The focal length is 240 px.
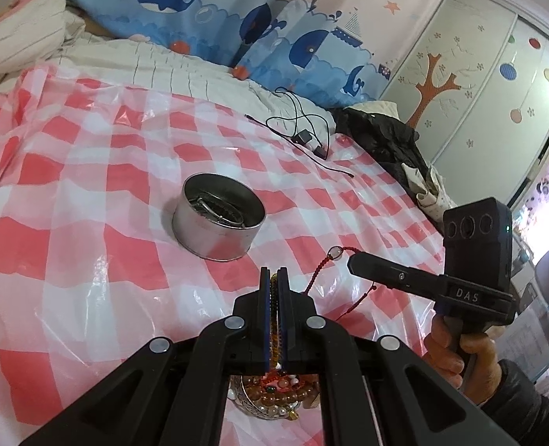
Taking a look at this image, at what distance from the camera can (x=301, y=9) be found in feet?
2.161

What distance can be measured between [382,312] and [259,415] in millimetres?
237

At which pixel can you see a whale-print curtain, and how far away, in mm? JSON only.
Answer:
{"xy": [232, 10], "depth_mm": 692}

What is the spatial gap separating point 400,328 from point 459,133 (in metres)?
1.533

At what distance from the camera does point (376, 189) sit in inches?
26.34

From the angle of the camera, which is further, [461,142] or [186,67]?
[461,142]

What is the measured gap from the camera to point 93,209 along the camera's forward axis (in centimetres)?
17.0

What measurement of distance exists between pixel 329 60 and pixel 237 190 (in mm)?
1040

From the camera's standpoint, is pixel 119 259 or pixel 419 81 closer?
pixel 119 259

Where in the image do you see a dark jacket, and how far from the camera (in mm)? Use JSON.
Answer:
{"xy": [384, 143], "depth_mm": 805}

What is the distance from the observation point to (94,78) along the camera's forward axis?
325mm

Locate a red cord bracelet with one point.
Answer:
[320,268]

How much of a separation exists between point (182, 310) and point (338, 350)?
0.146 metres

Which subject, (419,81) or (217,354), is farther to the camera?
(419,81)

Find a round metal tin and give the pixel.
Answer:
(218, 216)

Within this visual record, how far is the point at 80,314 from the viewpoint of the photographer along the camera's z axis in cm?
11.6

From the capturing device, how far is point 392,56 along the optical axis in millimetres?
1072

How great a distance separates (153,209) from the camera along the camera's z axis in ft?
0.796

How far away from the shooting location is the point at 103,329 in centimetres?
12.2

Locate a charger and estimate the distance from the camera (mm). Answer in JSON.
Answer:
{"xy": [306, 137], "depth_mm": 764}

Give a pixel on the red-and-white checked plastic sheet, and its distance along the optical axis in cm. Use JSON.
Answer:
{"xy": [76, 194], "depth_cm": 16.8}

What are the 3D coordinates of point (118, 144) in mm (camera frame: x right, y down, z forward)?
(-220, -109, 275)

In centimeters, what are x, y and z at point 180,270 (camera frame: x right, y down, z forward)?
(-8.5, 4.4, 20.5)
